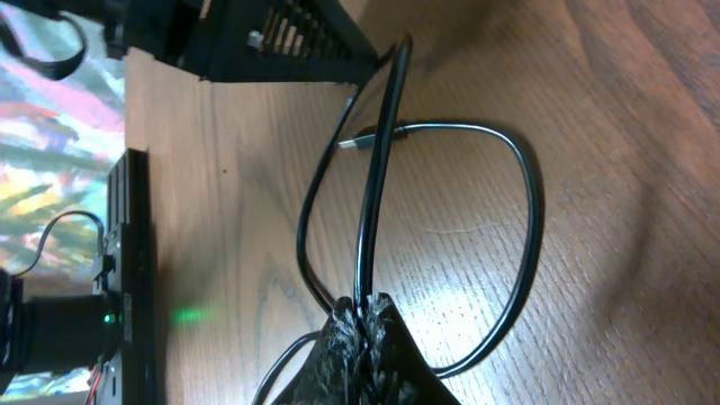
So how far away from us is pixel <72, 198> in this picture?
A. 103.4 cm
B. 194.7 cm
A. 103.4 cm
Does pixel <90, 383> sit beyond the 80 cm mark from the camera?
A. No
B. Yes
A. No
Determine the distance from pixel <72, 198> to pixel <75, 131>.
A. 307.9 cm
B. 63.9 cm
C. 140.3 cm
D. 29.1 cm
D. 29.1 cm
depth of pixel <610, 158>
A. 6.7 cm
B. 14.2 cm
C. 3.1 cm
B. 14.2 cm
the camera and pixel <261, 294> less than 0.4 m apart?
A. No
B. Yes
B. Yes
